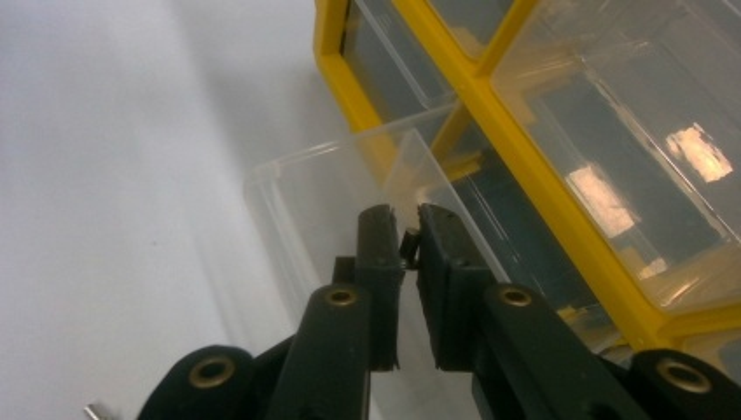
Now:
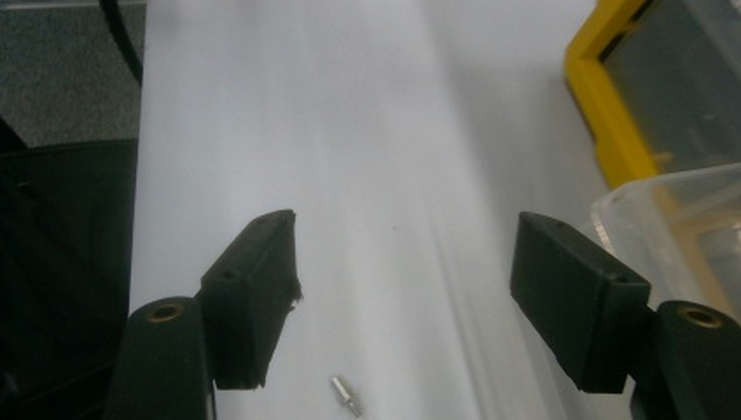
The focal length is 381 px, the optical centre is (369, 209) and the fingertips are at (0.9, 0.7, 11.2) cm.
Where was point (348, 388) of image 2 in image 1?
[104, 414]
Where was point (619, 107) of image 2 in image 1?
[360, 94]
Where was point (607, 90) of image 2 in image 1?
[350, 81]
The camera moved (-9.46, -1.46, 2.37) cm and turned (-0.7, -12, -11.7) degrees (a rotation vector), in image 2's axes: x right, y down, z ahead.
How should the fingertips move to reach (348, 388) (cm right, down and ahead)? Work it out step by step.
In image 1: (104, 414)
Lens distortion: small
With the camera's turn undone = (104, 414) rotated by (0.7, 12, 11.7) degrees = (180, 341)
Disparity in x = 180 - 348 = -168 px
Pixels from centre = 180 - 369 = -189 px
Depth = (focal length * move right - pixels from centre * move ahead) / disparity = (381 * (-9.46) - (-189) * 2.37) / (-168) = (-3604.26 - (-447.93)) / (-168) = -3156.33 / (-168) = 18.8 cm
Right of the camera = (x - centre x) * depth / focal length = (348 - 369) * 18.8 / 381 = -1.0 cm
Down from the camera = (y - centre y) * depth / focal length = (388 - 209) * 18.8 / 381 = 8.8 cm
Offset = (right, down, depth) - fingertips = (-1.0, 8.8, 18.8) - (0.9, 0.7, 11.2) = (-1.9, 8.1, 7.6) cm
Between the fingers? no
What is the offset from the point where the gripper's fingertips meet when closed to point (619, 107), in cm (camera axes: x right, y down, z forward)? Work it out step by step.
In image 1: (360, 94)
Lens distortion: small
With the camera's turn undone = (360, 94) rotated by (0.7, 12, 11.7) degrees = (465, 95)
Disparity in x = 465 - 619 = -154 px
Pixels from centre = 465 - 369 = 96 px
Depth = (focal length * move right - pixels from centre * move ahead) / disparity = (381 * (-9.46) - 96 * 2.37) / (-154) = (-3604.26 - 227.52) / (-154) = -3831.78 / (-154) = 24.9 cm
Right of the camera ~ 16.5 cm
Down from the camera ~ -6.7 cm
Offset = (right, down, depth) - fingertips = (16.5, -6.7, 24.9) - (0.9, 0.7, 11.2) = (15.6, -7.4, 13.7) cm
Between the fingers? no
